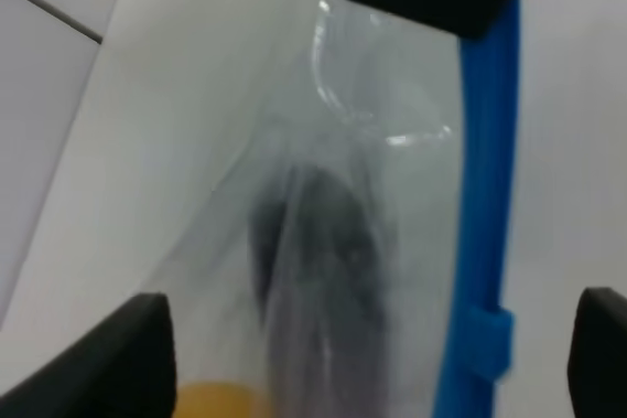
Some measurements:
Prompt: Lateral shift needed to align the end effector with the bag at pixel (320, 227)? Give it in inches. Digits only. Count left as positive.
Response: 0.7

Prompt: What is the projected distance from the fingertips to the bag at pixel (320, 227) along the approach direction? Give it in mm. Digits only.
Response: 114

